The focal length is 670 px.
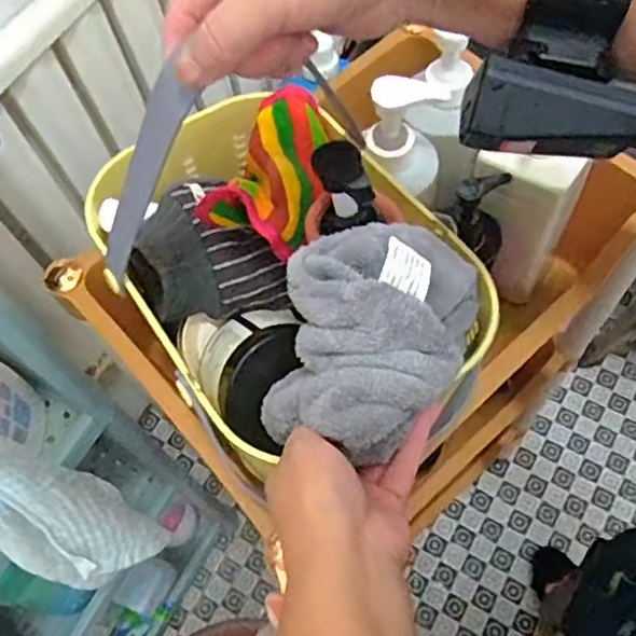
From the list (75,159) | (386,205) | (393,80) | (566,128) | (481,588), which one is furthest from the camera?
(75,159)

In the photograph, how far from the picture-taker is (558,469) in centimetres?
55.5

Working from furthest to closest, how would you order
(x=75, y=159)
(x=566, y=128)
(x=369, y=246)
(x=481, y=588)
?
(x=75, y=159), (x=481, y=588), (x=369, y=246), (x=566, y=128)

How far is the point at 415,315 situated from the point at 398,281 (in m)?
0.021

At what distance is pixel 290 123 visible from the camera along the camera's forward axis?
46.1 cm

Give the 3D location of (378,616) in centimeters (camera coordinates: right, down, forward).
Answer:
(2.4, 11.7, 26.2)

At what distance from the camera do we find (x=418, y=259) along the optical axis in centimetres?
35.5

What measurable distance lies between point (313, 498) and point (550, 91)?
19.4cm

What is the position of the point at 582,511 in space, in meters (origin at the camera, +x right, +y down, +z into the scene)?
(0.213, 0.156, 0.536)

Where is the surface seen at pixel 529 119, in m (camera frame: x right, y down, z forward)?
(0.083, -0.078, 0.262)

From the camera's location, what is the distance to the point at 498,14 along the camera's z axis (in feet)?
0.863

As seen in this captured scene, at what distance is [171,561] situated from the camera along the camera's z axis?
116.6cm

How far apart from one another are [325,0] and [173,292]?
245mm

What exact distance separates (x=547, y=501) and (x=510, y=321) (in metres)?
0.182

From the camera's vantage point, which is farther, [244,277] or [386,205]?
[244,277]

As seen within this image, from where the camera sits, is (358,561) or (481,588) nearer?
(358,561)

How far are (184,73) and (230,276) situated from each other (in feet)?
0.638

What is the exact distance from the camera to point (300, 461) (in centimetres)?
30.6

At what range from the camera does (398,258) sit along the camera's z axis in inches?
13.62

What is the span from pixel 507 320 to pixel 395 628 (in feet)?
1.437

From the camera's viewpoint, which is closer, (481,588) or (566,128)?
(566,128)

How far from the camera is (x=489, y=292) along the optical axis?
16.48 inches

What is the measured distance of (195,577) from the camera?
3.898 ft
